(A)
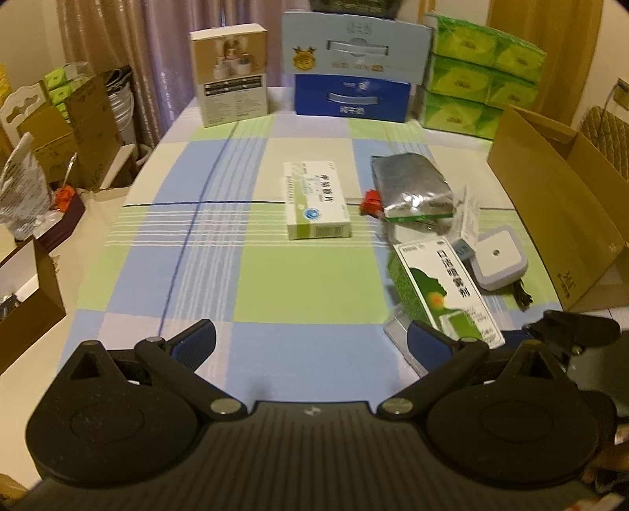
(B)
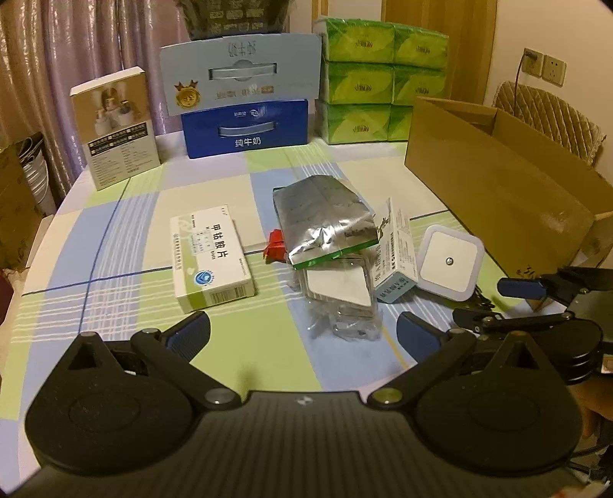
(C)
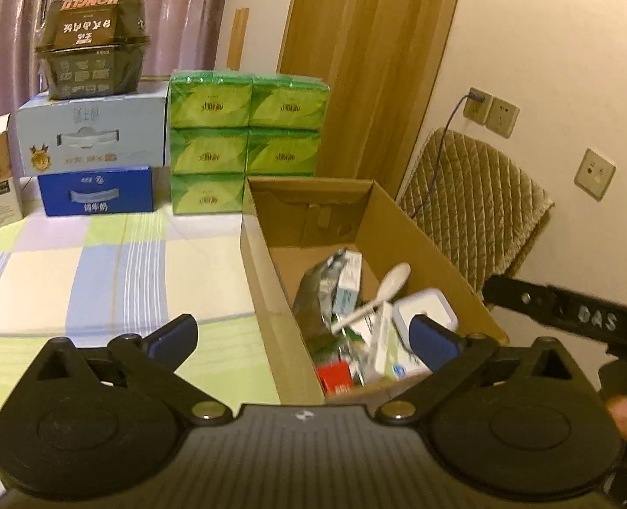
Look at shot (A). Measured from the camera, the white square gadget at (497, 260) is 27.6cm away.
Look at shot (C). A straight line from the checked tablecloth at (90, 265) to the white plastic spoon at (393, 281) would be 44.4cm long.
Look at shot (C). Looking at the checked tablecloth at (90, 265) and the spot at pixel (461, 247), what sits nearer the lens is the checked tablecloth at (90, 265).
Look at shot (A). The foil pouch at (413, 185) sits 31.5cm from the camera.
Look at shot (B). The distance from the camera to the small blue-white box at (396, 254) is 24.4cm.
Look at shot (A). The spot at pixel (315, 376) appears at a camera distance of 23.2cm.
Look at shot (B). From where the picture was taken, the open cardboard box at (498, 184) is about 26.9cm away.
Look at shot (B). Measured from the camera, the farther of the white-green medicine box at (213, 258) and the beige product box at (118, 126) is the beige product box.
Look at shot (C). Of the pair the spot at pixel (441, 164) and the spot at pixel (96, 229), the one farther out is the spot at pixel (441, 164).
